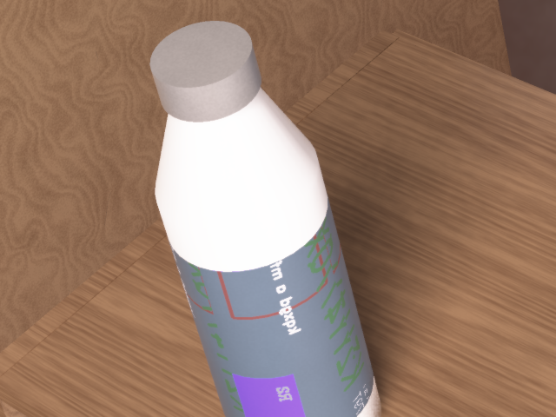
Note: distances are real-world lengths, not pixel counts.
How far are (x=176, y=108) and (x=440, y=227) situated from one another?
0.605 feet

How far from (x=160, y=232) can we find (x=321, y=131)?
0.074 m

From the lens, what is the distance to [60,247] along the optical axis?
1370 millimetres

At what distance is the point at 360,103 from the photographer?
3.012ft

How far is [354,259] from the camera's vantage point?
856 millimetres

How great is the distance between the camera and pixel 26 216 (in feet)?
4.404

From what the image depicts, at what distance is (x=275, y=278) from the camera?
72.8 cm

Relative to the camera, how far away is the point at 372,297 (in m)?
0.840

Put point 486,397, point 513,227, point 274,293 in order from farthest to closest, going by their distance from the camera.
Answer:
1. point 513,227
2. point 486,397
3. point 274,293

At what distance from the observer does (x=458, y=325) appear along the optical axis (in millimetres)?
821

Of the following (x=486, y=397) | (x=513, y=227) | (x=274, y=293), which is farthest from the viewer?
(x=513, y=227)

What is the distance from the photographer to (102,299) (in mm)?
867

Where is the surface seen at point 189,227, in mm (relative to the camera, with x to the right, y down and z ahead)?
(-26, 5, 719)

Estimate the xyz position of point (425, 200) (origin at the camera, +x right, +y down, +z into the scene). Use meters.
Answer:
(0.052, -0.003, 0.871)

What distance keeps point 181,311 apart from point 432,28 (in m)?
0.699

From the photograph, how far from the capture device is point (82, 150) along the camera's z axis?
1353 mm

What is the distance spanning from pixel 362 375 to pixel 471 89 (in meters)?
0.172

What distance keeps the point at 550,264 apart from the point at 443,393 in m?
0.066

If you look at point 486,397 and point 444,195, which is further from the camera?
point 444,195

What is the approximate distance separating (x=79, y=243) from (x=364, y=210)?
0.526 meters

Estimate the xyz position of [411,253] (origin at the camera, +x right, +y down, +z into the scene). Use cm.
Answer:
(4.6, 1.6, 85.2)

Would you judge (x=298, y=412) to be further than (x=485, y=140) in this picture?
No

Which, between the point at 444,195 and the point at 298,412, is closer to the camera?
the point at 298,412
